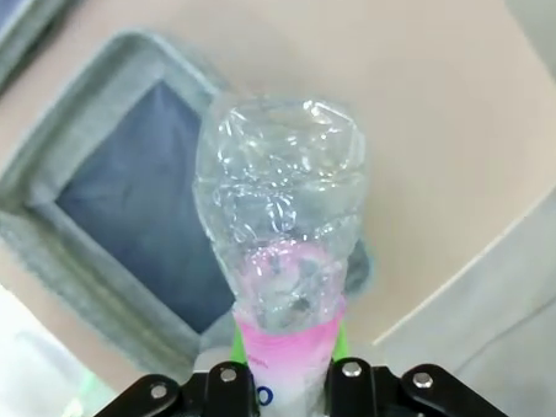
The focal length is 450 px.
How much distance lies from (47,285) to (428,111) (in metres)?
0.387

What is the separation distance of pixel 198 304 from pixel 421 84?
309 millimetres

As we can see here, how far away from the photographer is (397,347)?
5.015 feet

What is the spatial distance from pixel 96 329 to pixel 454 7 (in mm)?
453

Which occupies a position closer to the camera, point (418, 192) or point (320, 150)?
point (320, 150)

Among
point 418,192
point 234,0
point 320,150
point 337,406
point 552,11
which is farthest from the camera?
point 552,11

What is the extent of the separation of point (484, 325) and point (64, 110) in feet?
5.267

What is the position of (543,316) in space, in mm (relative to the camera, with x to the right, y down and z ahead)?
(1049, 426, 1531)

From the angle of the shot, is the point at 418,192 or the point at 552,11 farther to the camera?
the point at 552,11

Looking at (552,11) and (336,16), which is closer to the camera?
(336,16)

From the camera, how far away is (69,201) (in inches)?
15.99

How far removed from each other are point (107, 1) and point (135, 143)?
0.140 metres

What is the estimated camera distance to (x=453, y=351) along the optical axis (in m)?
1.546

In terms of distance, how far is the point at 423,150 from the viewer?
0.425 meters

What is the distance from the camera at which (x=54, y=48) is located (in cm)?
37.7

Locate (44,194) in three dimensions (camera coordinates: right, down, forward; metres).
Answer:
(-0.227, -0.013, 0.398)

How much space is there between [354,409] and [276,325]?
2.8cm

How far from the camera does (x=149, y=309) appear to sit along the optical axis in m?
0.434

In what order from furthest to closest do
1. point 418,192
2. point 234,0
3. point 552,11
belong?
point 552,11 > point 418,192 > point 234,0

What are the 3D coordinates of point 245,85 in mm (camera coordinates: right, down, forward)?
(-29, -112, 400)

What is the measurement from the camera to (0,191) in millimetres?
343

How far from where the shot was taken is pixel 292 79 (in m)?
0.401

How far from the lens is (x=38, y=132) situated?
329 mm
